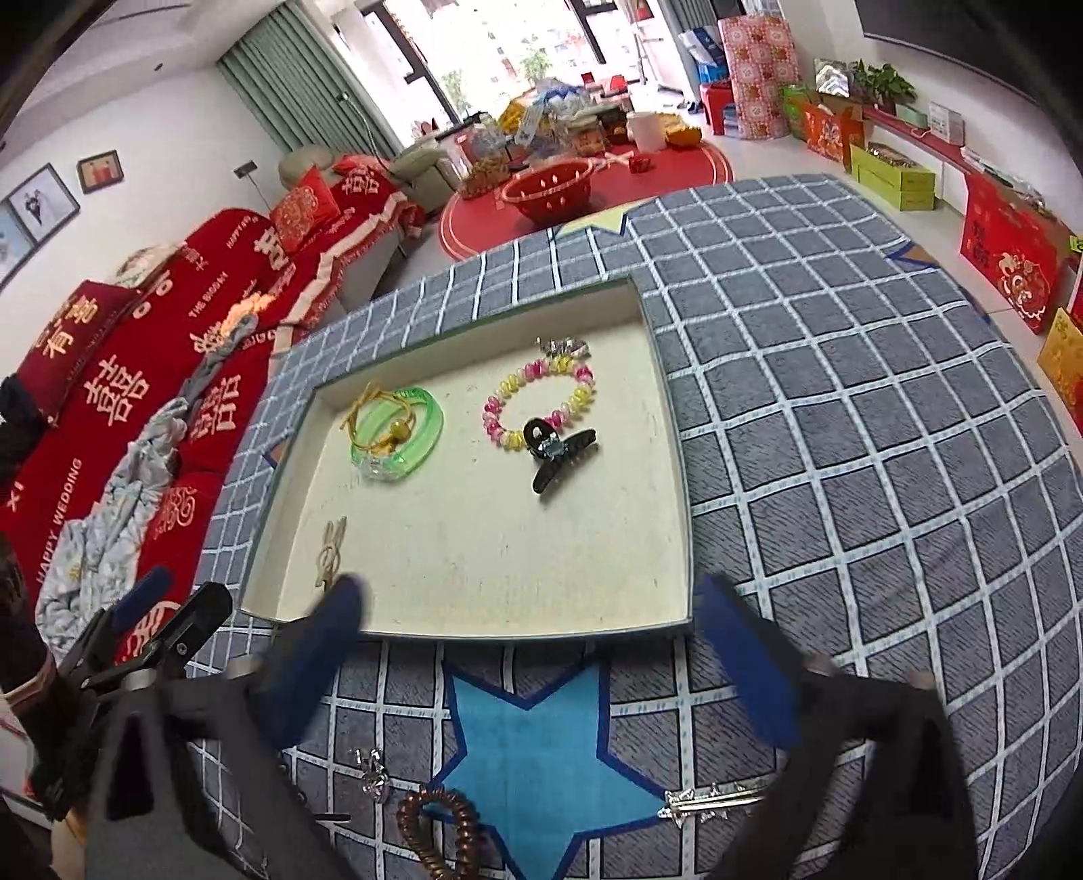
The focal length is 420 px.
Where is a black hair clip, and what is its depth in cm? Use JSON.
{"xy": [550, 450], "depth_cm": 21.3}
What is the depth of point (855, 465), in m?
0.157
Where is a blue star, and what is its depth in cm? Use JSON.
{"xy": [543, 780], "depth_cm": 14.2}
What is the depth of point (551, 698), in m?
0.163
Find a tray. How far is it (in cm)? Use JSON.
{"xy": [457, 551], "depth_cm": 22.1}
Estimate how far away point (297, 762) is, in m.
0.184
